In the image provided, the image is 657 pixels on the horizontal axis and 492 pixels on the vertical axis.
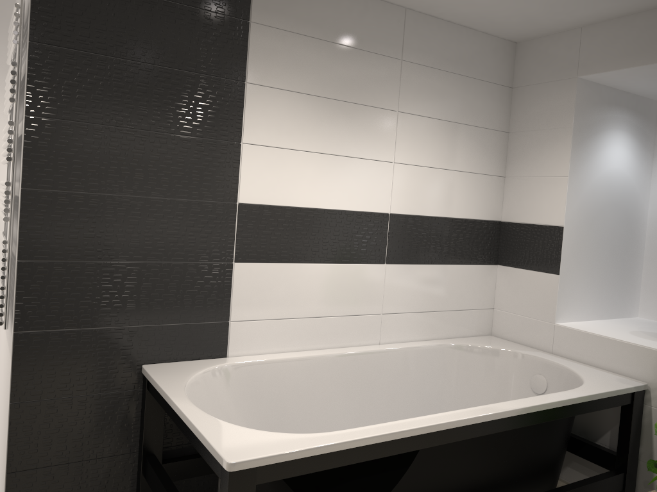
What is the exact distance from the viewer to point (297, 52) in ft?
9.05

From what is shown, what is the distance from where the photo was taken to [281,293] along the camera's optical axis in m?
2.81

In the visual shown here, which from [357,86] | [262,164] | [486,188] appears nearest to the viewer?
[262,164]

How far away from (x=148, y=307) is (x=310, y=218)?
0.89m

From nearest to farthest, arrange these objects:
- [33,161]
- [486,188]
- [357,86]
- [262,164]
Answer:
1. [33,161]
2. [262,164]
3. [357,86]
4. [486,188]

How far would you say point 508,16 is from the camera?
311 cm

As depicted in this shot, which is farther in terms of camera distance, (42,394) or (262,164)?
(262,164)

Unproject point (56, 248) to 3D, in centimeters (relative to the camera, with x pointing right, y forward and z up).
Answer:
(-108, 226, -9)

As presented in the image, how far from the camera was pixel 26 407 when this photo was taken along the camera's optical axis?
7.37ft

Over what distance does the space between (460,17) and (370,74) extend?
66 cm

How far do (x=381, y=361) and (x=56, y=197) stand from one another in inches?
70.3

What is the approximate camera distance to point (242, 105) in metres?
2.63

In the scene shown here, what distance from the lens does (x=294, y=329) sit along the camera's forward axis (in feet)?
9.40

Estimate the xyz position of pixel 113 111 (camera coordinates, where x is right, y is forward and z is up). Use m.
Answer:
(-0.88, 2.34, 0.48)

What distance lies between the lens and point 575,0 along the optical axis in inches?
111

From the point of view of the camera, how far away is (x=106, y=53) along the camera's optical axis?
231 cm

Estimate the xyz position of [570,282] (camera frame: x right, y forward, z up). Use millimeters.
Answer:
(1401, 3290, -318)

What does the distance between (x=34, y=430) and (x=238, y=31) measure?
189 centimetres

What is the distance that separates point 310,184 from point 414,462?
1.37 meters

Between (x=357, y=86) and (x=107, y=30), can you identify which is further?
(x=357, y=86)

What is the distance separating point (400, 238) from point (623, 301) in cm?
157

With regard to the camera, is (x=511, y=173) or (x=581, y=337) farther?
(x=511, y=173)

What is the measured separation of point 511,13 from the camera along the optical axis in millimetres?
3063
